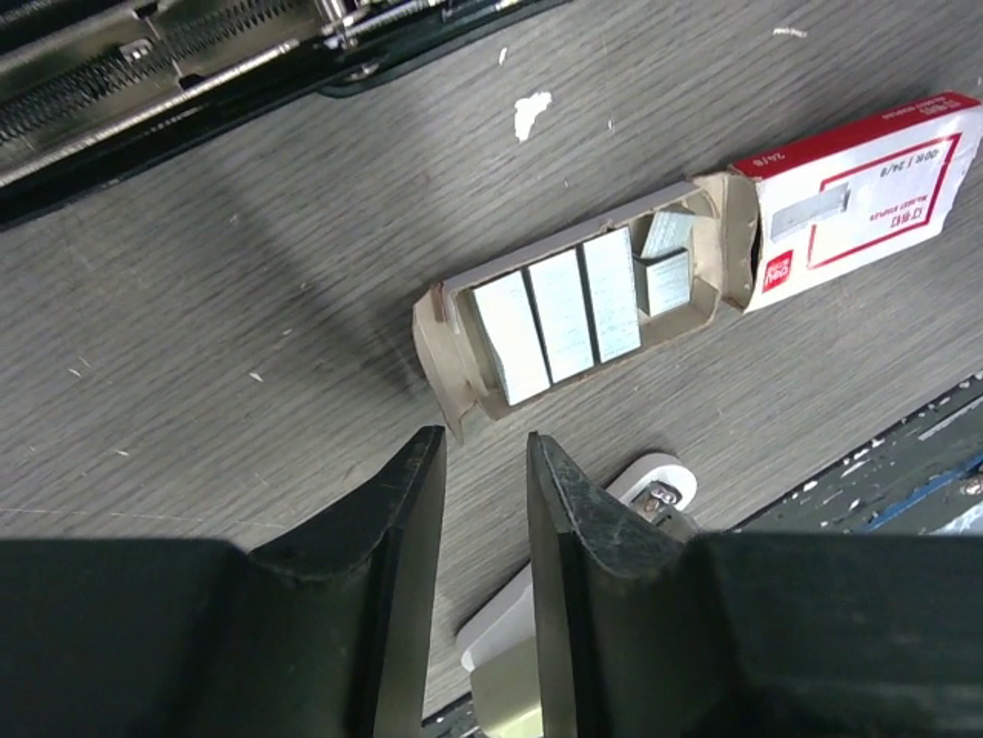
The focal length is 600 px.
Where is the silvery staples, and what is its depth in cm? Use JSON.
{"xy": [561, 315], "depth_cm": 14.6}
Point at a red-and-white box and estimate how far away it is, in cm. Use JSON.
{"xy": [860, 191], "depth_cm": 15.2}
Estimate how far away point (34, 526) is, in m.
0.14
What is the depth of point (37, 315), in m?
0.11
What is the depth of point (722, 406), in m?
0.20
